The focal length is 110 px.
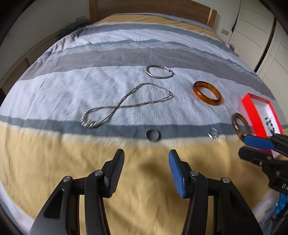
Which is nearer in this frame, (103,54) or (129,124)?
(129,124)

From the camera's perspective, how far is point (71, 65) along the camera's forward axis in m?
0.264

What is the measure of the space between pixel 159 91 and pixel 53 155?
0.732ft

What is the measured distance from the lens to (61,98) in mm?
186

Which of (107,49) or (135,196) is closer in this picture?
(135,196)

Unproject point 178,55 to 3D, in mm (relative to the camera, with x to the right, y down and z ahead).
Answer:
(109, -230, 320)

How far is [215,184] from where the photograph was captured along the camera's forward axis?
59 mm

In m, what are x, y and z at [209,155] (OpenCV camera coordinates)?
(0.100, 0.050, 0.150)

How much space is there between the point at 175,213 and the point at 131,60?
0.355 meters

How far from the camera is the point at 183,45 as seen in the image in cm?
40.9

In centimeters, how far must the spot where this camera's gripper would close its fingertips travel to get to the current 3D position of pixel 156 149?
2.6

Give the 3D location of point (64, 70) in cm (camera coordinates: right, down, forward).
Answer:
(-25.8, -16.4, 24.7)

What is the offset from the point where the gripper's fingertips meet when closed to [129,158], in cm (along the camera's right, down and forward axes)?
(-2.2, 1.3, 1.2)

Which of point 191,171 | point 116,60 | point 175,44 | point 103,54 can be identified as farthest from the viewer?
point 175,44

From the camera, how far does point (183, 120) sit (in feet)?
0.591

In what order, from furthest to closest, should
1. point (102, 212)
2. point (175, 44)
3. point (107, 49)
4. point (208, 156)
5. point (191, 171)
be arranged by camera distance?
point (175, 44) → point (107, 49) → point (208, 156) → point (191, 171) → point (102, 212)

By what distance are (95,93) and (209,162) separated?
23.7 centimetres

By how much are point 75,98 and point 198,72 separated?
31.8 centimetres

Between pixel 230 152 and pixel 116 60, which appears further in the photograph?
pixel 116 60

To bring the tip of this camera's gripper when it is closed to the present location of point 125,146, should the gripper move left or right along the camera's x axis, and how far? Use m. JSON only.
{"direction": "left", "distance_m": 0.029}

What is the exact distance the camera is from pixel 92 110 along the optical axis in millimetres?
177

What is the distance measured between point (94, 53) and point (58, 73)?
0.152m

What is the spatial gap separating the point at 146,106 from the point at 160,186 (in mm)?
128

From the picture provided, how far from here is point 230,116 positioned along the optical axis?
19.5cm

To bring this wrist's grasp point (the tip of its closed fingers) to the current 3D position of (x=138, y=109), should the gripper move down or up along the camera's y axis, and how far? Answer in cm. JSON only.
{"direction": "up", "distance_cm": 5.6}

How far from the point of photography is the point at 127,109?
184 mm

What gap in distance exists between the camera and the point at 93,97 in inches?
7.62
